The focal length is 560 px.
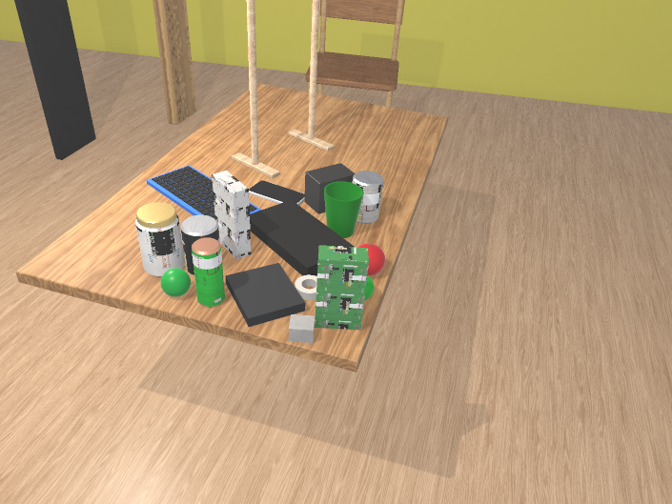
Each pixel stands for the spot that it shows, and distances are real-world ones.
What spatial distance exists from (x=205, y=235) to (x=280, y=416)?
74.5 cm

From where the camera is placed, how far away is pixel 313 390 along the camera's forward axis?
5.665ft

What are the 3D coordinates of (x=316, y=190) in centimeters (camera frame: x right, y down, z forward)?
(-4.6, -15.0, 136.3)

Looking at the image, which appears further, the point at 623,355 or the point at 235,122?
the point at 623,355

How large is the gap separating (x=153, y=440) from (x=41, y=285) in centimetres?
61.5

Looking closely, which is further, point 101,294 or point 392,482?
point 392,482

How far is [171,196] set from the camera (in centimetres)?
139.3

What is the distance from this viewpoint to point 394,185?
1537 millimetres

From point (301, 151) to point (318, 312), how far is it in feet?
2.449

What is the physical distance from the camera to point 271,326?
1064 millimetres

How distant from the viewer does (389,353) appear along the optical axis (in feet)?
6.132

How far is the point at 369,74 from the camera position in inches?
107.65

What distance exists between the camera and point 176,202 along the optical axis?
138.2 centimetres

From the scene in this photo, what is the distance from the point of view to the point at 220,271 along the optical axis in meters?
1.061

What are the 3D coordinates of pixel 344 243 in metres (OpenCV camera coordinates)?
(0.019, -0.019, 1.243)

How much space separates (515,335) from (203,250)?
1332mm

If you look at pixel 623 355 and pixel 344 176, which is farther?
pixel 623 355
